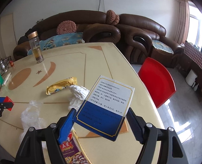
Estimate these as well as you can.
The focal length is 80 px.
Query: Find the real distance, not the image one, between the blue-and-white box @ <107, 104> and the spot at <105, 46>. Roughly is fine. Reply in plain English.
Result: The 3D distance between the blue-and-white box @ <107, 104> and the spot at <105, 46> comes to 55 cm.
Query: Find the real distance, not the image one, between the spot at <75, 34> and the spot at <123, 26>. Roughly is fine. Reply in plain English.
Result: The 3D distance between the spot at <75, 34> and the spot at <123, 26> comes to 80 cm.
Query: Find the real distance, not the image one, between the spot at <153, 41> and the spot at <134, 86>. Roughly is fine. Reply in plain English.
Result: The 3D distance between the spot at <153, 41> and the spot at <134, 86> comes to 138 cm.
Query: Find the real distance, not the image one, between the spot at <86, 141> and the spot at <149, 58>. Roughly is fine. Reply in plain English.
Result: The 3D distance between the spot at <86, 141> and the spot at <149, 58> comes to 52 cm.
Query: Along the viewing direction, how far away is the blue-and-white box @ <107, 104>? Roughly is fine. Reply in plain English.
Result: Along the camera's viewing axis, the blue-and-white box @ <107, 104> is 11 cm out.
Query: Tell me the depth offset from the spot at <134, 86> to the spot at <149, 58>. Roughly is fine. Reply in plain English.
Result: Behind the spot at <134, 86>, at a greater camera distance, sits the spot at <149, 58>, by 16 cm.
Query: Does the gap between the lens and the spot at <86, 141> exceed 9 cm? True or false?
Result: True.
